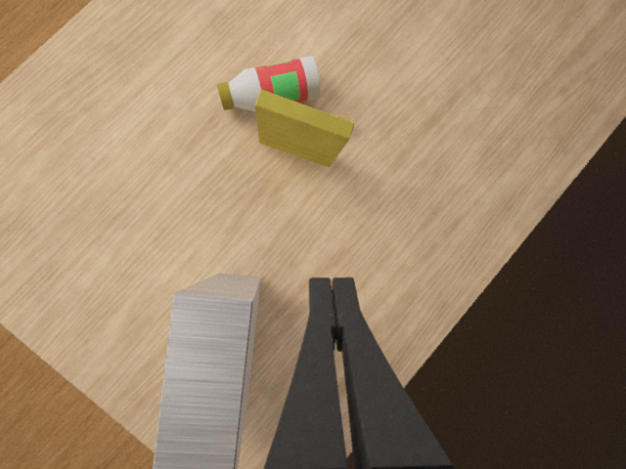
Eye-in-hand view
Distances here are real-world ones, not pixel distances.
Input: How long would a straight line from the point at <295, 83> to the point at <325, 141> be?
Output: About 10 cm
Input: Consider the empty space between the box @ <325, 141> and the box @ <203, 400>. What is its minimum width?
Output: About 16 cm
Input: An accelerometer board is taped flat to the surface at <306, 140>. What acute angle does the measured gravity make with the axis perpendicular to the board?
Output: About 90°
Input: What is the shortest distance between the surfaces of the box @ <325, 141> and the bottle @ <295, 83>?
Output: About 2 cm
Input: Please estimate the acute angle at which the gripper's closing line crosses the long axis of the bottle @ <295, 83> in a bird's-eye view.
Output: About 15°
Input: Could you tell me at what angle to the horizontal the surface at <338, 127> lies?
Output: About 0°
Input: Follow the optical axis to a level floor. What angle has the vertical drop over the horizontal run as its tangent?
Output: About 83°
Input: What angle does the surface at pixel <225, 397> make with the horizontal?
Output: About 0°
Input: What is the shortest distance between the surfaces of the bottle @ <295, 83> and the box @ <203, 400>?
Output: About 19 cm
